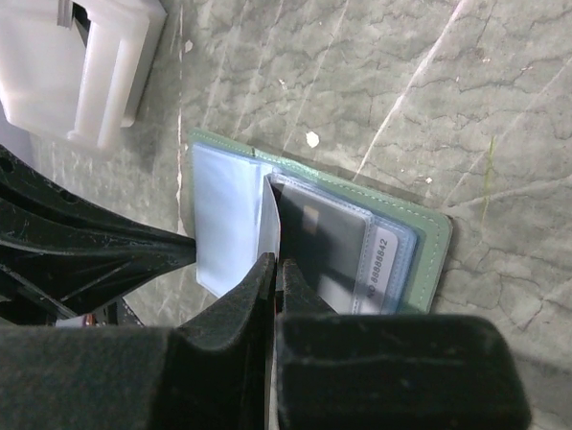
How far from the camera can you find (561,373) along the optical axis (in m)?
0.106

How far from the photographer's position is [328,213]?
0.154 m

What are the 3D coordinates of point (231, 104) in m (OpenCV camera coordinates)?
(-0.029, -0.059, 0.200)

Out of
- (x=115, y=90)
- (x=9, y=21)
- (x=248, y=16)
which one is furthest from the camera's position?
(x=9, y=21)

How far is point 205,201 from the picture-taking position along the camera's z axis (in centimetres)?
21.9

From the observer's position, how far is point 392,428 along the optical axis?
1.10 inches

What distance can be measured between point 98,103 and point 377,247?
20.0 centimetres

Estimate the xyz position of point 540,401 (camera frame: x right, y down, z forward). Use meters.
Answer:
(0.078, 0.057, 0.112)

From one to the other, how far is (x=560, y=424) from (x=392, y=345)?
0.384ft

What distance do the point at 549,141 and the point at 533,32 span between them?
1.15 inches

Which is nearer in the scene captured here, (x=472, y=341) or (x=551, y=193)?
(x=472, y=341)

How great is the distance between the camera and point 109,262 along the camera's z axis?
219 millimetres

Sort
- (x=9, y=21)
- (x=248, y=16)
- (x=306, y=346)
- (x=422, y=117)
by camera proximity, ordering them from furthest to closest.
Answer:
(x=9, y=21) > (x=248, y=16) > (x=422, y=117) > (x=306, y=346)

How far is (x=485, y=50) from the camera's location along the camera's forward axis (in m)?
0.106

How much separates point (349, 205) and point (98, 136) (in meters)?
0.196

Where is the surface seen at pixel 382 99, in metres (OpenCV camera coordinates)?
(0.035, -0.041, 0.134)

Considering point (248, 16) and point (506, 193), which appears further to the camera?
point (248, 16)

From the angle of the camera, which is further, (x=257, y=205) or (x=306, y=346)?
(x=257, y=205)

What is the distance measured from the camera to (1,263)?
0.177 metres

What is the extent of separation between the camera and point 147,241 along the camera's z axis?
0.222 m

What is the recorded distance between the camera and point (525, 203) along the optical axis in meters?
0.105

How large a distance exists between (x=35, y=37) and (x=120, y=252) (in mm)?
205

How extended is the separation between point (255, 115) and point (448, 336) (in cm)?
16.8
